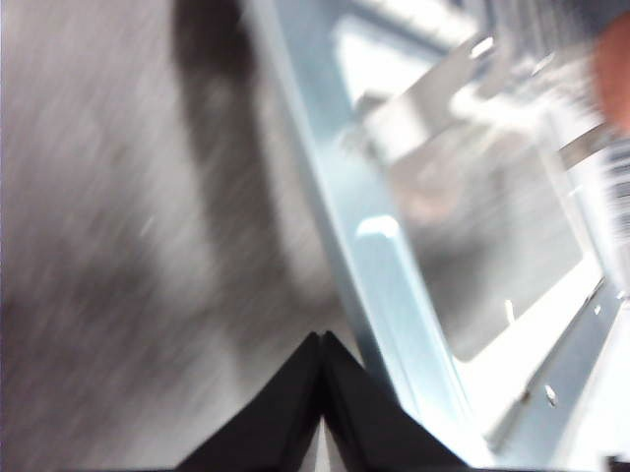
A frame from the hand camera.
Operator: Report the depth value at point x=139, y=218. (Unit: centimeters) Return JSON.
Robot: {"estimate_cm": 13.4}
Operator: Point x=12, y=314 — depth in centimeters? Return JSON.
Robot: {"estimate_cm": 10.6}
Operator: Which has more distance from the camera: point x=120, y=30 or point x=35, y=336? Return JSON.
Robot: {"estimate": "point x=120, y=30"}
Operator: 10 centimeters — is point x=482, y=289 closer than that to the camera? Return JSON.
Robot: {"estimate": false}
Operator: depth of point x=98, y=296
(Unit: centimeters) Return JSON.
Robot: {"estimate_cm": 12.2}
